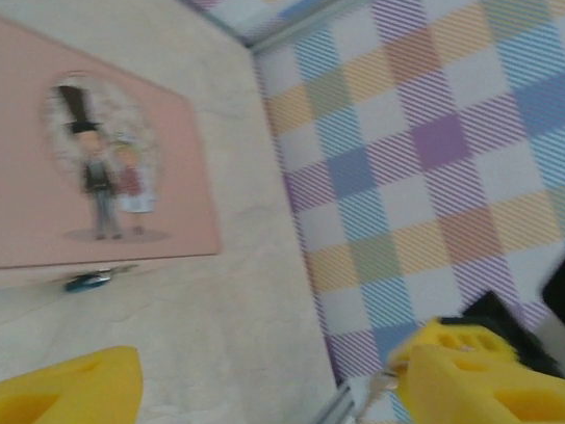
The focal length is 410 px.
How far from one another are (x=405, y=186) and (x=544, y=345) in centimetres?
57.5

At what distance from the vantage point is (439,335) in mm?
196

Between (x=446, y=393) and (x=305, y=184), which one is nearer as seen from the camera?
(x=446, y=393)

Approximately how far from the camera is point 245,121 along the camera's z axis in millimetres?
745

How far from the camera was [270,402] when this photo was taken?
0.57 m

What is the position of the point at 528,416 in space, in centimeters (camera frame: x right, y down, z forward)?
(4.3, 3.6, 7.2)

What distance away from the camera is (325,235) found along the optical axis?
0.85 m

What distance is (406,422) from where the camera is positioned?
0.77 meters

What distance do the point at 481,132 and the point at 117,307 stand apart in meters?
0.65

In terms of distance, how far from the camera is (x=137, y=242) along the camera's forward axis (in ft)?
1.06

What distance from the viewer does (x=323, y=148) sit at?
0.85 metres

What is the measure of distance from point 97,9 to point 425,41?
571 mm

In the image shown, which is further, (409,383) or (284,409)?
(284,409)

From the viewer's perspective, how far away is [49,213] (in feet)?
0.86

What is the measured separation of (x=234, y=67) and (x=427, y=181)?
421 mm

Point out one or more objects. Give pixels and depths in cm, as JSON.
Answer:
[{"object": "padlock", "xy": [87, 281], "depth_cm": 32.1}]

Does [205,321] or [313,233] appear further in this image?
[313,233]

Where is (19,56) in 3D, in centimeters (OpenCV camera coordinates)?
(-18.2, -10.7, 27.4)
